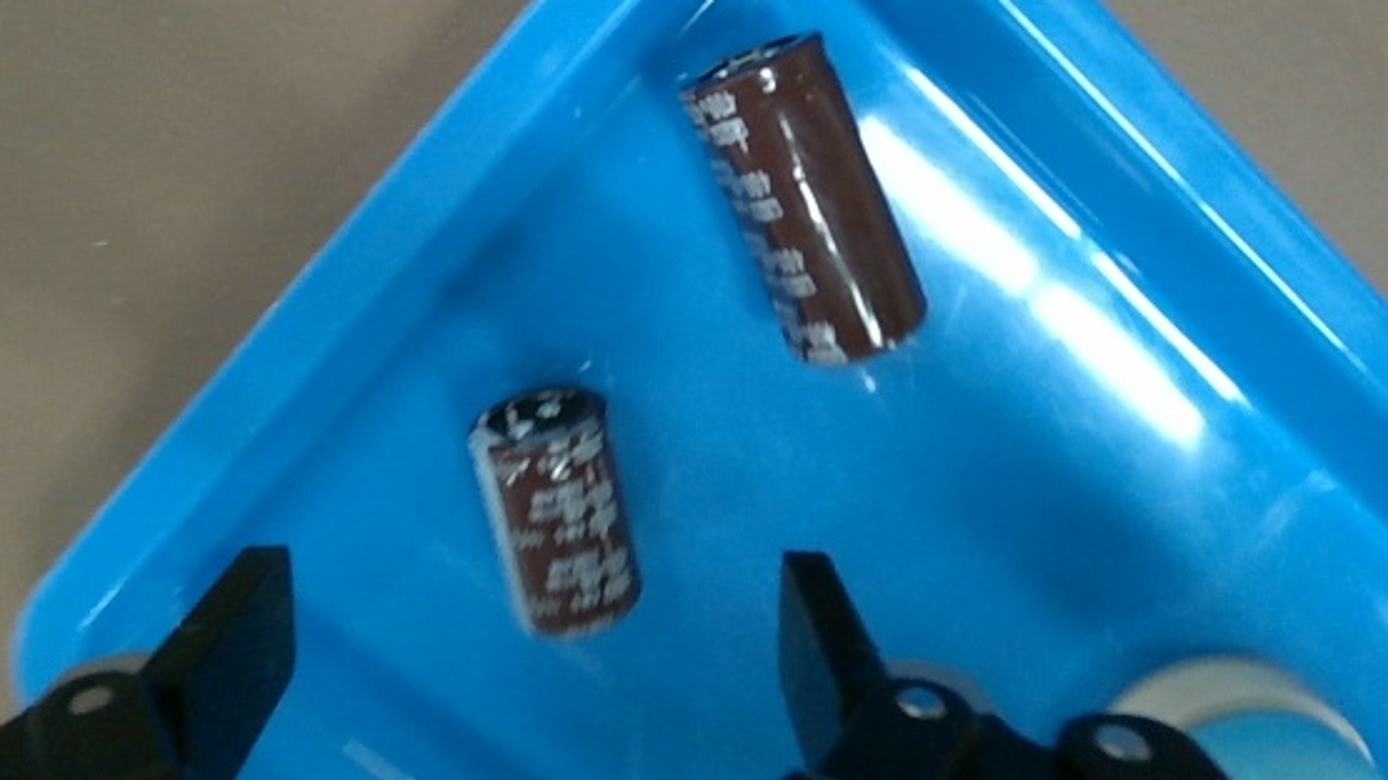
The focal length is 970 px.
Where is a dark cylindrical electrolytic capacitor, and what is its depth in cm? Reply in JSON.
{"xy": [774, 118], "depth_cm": 17.6}
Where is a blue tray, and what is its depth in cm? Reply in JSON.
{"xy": [1114, 473], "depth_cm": 22.3}
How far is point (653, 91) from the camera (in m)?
0.202
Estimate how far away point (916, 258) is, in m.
0.211
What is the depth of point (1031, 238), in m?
0.209
